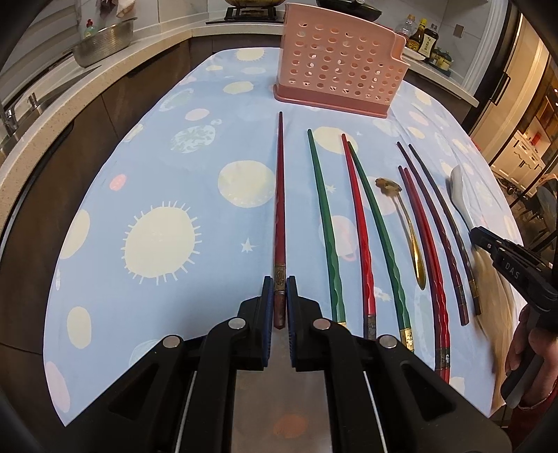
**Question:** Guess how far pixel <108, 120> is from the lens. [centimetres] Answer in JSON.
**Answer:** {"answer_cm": 32.4}

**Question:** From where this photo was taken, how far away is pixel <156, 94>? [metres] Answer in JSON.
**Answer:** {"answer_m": 0.484}

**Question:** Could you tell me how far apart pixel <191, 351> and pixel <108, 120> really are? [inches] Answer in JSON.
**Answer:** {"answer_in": 20.5}

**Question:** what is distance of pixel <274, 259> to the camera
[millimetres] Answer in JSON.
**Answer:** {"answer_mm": 147}

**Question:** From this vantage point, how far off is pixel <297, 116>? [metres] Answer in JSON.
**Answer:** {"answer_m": 0.243}

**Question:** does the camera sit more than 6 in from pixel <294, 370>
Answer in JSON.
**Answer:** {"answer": false}

